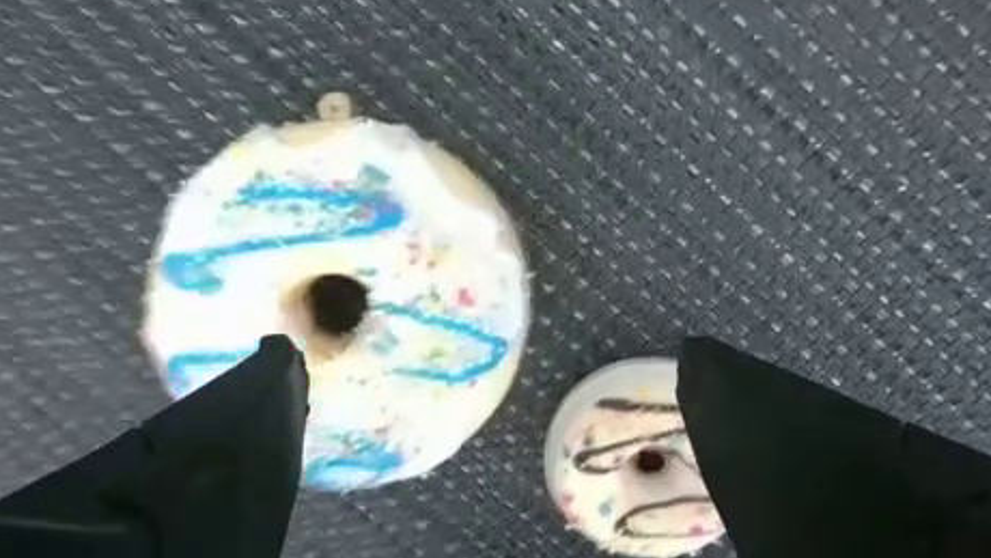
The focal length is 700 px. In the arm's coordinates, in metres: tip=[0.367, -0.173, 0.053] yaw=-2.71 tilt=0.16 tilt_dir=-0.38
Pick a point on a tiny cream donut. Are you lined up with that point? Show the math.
Tiny cream donut: pixel (643, 462)
Where the gripper would land: (499, 319)
Error right in the image: about 0.033 m
Error up in the image: about -0.038 m
Image right, in the arm's axes = (cos(yaw), sin(yaw)) = (cos(-2.71), sin(-2.71)) = (-0.908, -0.418)
Image up, in the arm's axes = (-sin(yaw), cos(yaw)) = (0.418, -0.908)
Move = error right * image right + error up * image up = 0.033 * (-0.908, -0.418) + (-0.038) * (0.418, -0.908) = (-0.046, 0.021) m
New position = tip + move = (0.367, -0.173) + (-0.046, 0.021) = (0.321, -0.152) m
Distance to move = sqrt((-0.046)^2 + 0.021^2) = 0.051 m
Lined up (within 0.02 m)? 0.051 >= 0.02, so no
